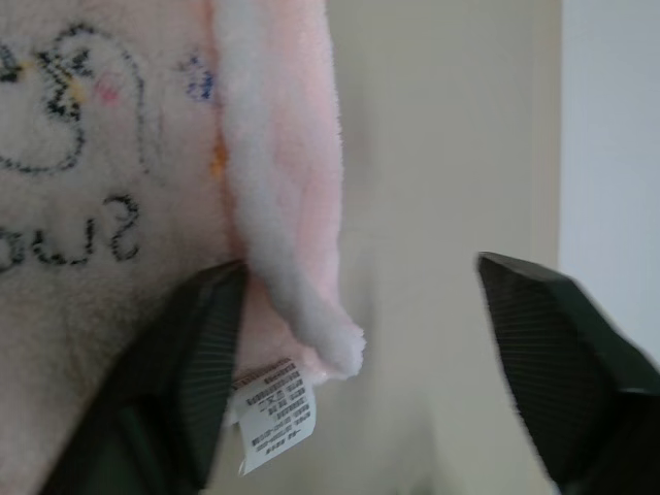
From the camera's viewpoint, the farther of the white care label seen at (x=276, y=409) and the point at (x=105, y=273) is the white care label seen at (x=276, y=409).
The z-distance from the camera to the point at (x=32, y=319) is seven centimetres.
The straight-line distance between the white care label seen at (x=276, y=409) and the point at (x=32, y=319) is seven centimetres.
Along the camera's viewing axis, the point at (x=243, y=334) is ten centimetres out.
The range from the camera to the point at (x=258, y=357) is ten centimetres.
